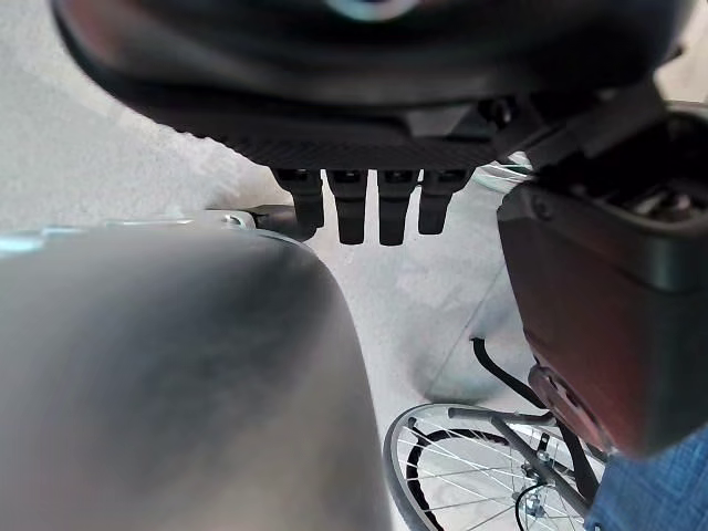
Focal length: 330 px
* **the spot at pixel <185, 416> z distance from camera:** 88 mm
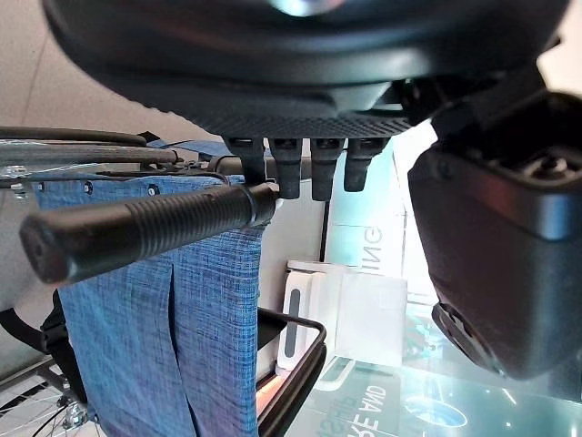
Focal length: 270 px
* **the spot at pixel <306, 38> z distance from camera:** 48 mm
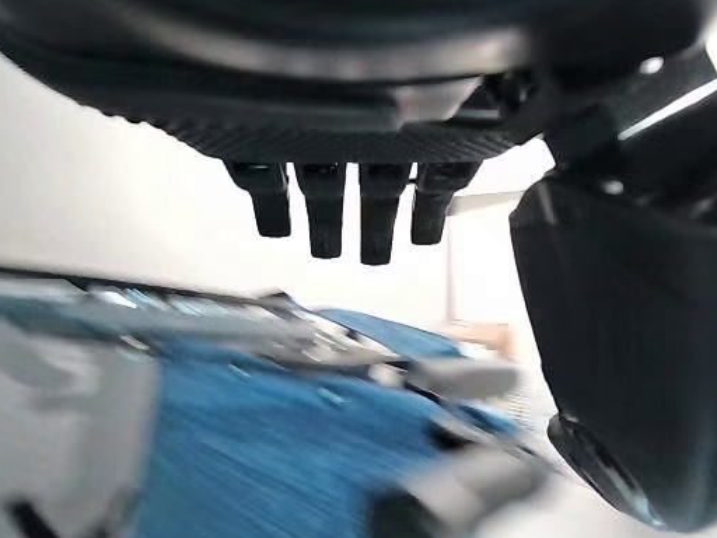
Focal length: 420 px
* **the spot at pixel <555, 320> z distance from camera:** 78 mm
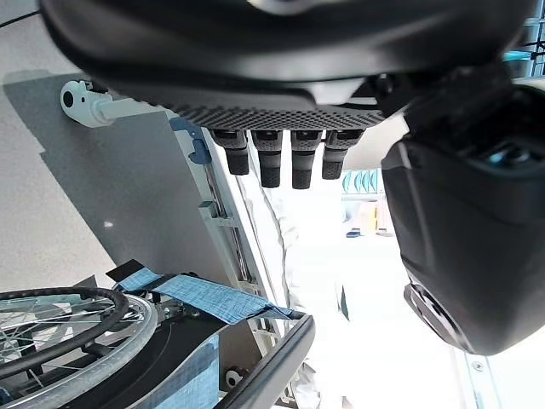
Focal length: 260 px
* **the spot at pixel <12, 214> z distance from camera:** 588 mm
